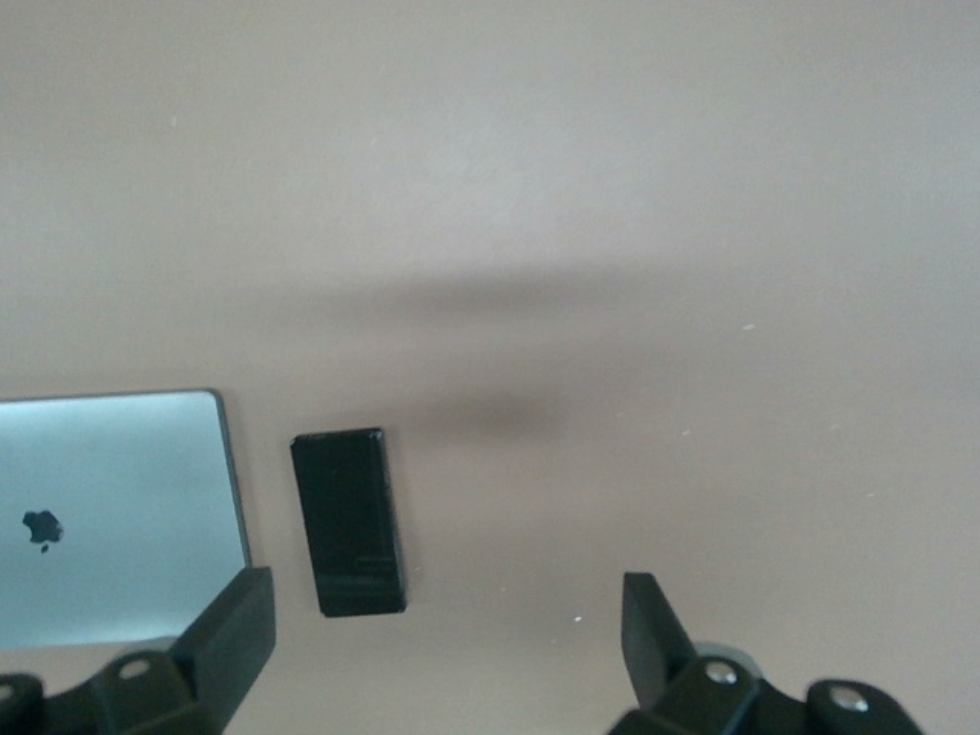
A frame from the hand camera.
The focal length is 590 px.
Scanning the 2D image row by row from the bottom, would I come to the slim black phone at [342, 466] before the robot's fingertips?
No.
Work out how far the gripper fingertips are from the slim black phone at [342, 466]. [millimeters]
317 millimeters.
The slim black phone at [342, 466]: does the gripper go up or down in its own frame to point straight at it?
Down.
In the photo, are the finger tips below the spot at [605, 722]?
No.
